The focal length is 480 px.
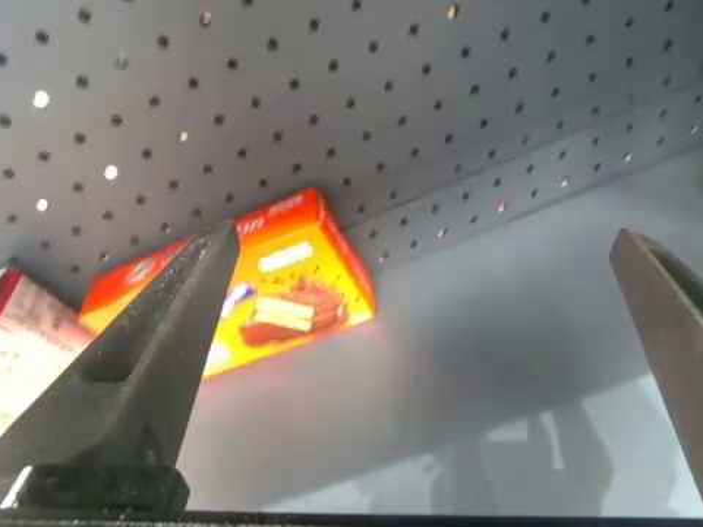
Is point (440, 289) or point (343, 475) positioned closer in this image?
point (343, 475)

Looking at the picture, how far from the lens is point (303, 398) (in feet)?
1.122

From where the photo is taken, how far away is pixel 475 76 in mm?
296

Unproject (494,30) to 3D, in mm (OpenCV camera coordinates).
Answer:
(83, -136, 278)

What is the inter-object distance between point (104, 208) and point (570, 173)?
322mm

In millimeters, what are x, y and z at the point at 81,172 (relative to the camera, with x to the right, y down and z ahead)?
(-161, -55, 302)

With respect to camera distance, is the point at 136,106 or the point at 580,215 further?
the point at 580,215

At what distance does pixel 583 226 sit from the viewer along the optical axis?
1.146ft

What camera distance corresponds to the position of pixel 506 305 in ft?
1.081

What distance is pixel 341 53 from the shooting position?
0.277 m

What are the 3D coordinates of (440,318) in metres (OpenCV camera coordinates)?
(0.064, 0.040, 0.344)

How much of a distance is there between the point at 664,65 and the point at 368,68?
0.638 ft

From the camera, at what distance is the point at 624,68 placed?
11.85 inches

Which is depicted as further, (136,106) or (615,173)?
(615,173)

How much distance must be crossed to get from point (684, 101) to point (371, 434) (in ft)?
1.022

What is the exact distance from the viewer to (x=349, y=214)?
1.161ft

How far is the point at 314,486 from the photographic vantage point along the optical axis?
0.965ft

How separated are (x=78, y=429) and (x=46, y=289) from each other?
1.094 feet

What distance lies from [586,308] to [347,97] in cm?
20.1

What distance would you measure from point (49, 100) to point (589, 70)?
317 mm

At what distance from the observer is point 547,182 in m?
0.353
